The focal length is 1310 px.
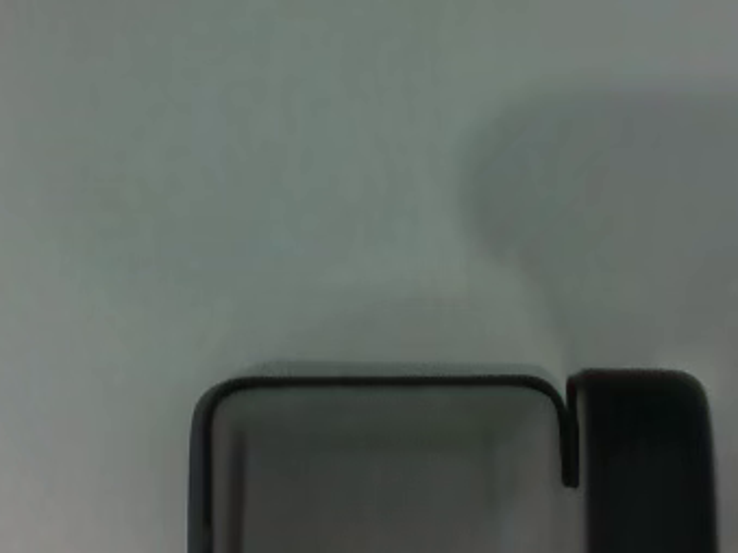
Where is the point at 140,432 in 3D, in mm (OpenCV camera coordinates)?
(-43, 29, 246)

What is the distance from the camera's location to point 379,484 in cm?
24.2

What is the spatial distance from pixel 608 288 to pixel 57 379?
0.109 meters

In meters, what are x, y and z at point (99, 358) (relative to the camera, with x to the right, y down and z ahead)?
(-0.050, 0.015, 0.245)

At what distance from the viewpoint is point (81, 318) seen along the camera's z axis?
9.64 inches

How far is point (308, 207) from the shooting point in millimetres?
255

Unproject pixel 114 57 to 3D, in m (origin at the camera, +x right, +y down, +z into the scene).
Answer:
(-0.049, -0.042, 0.249)

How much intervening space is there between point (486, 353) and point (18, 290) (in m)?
0.090

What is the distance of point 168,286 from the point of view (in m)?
0.249

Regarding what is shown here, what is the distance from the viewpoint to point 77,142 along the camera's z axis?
0.247 m

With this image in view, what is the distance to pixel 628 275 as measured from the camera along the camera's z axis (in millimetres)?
267

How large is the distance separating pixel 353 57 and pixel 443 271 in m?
0.046

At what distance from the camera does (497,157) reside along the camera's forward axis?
0.865ft

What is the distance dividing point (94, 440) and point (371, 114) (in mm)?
82

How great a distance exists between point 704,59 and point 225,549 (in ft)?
0.454

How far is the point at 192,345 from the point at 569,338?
0.245 ft

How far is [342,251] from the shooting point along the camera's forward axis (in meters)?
0.256

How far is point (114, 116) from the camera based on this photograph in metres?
0.249
